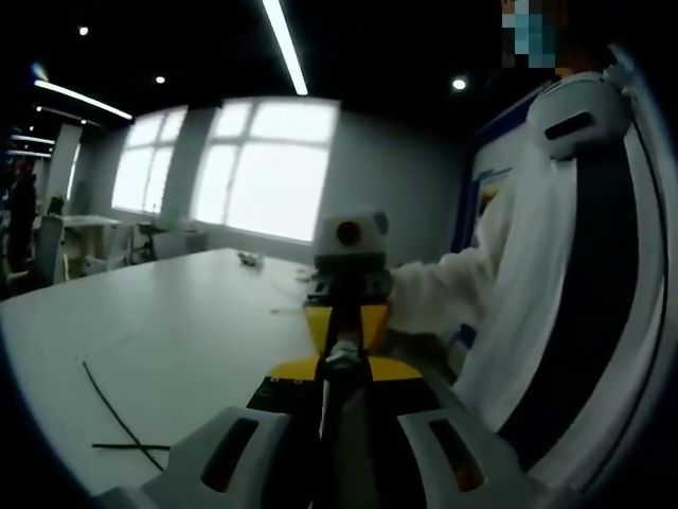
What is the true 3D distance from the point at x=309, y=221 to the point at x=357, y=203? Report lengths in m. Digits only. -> 0.556
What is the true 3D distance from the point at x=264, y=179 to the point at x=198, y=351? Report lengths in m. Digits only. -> 2.260
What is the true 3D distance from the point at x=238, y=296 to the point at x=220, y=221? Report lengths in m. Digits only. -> 1.880
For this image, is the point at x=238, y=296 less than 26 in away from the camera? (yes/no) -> No.
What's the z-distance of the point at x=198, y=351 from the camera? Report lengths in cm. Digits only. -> 48.1
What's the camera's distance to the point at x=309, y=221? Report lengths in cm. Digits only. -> 243.7
